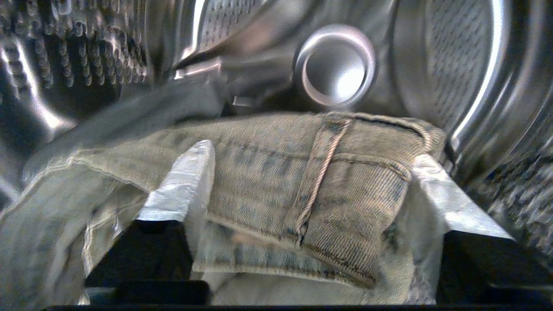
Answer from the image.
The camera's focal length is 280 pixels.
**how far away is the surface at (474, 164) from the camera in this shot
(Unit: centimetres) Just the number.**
39.8

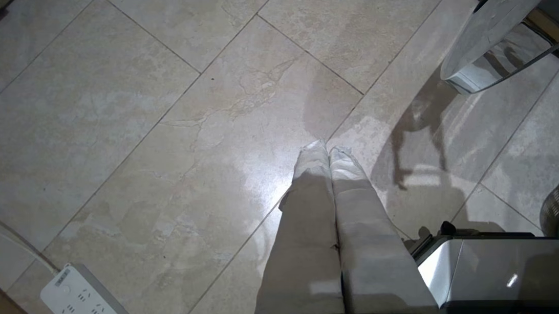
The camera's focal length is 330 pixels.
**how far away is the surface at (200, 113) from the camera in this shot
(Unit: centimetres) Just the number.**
81.9

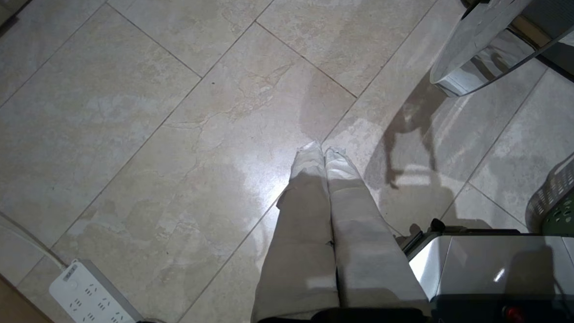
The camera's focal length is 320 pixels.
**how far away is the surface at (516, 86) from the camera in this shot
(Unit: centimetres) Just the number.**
78.5

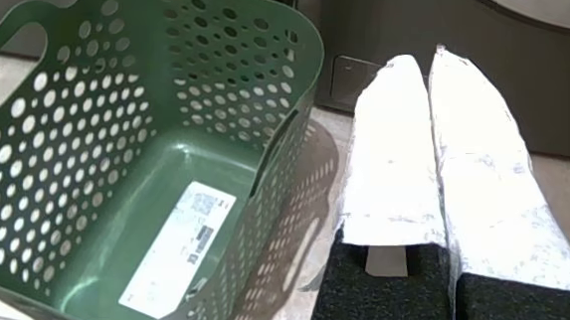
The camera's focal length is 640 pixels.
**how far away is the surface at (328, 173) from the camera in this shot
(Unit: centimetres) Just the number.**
90.5

